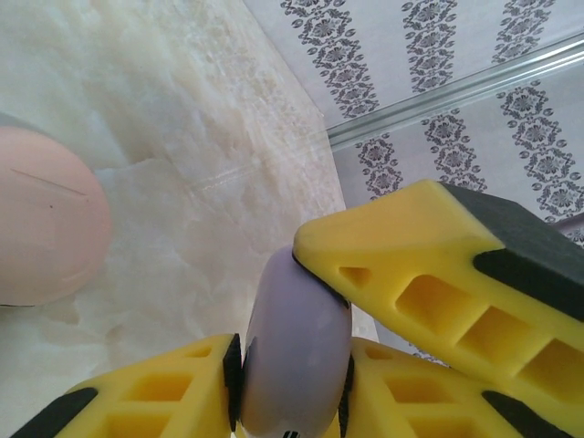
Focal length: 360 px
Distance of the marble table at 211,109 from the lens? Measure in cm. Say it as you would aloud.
Twenty-five centimetres
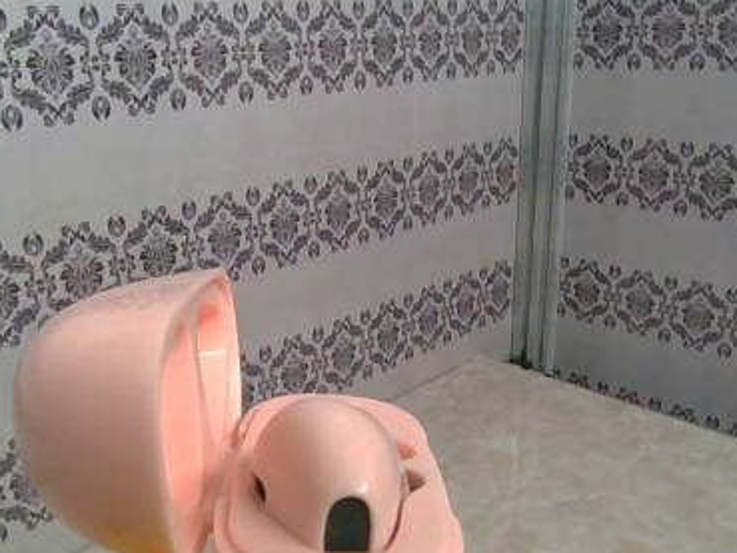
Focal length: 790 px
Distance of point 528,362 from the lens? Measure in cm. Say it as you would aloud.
Ninety-one centimetres
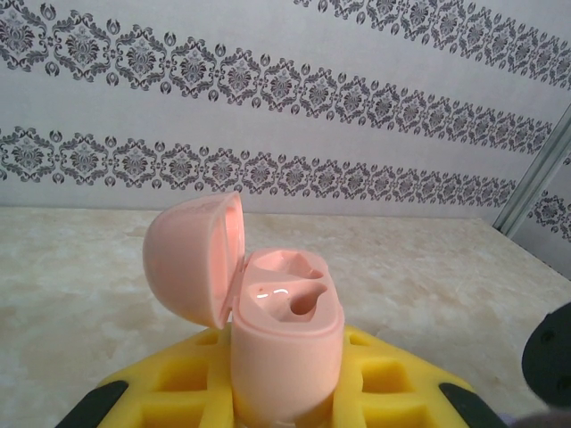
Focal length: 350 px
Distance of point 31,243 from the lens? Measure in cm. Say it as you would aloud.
Thirty-nine centimetres
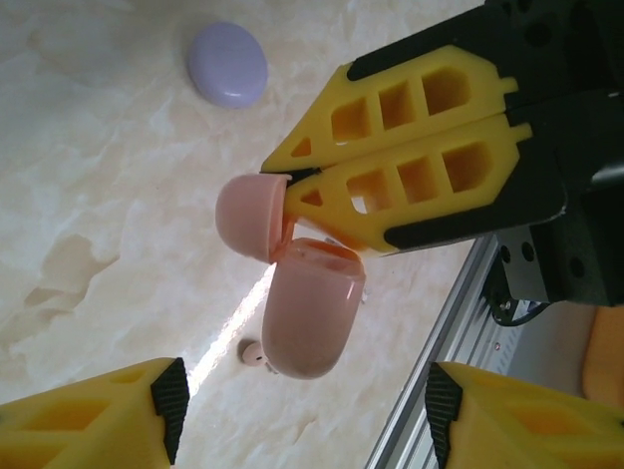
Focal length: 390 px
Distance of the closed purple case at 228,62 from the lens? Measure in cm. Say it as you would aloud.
Twenty-three centimetres
